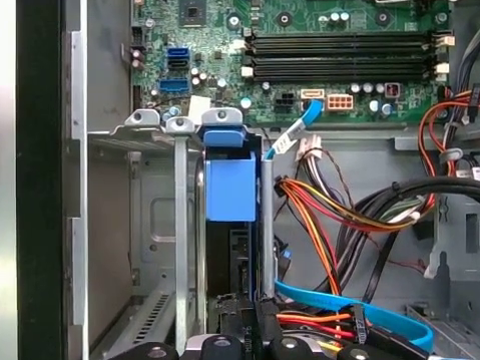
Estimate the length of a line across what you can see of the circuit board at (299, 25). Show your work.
True span ~ 24.4 cm
Edge pixels: (132, 25), (449, 25)
Span in the image = 449 - 132 = 317 px
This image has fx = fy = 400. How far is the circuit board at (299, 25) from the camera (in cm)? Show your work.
Distance = focal length * true span / span in the image = 400 * 24.4 / 317 = 30.8 cm
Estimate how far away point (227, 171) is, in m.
0.17
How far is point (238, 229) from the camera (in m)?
0.17
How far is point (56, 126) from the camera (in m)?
0.16
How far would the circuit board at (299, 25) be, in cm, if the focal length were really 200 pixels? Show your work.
Distance = focal length * true span / span in the image = 200 * 24.4 / 317 = 15.4 cm
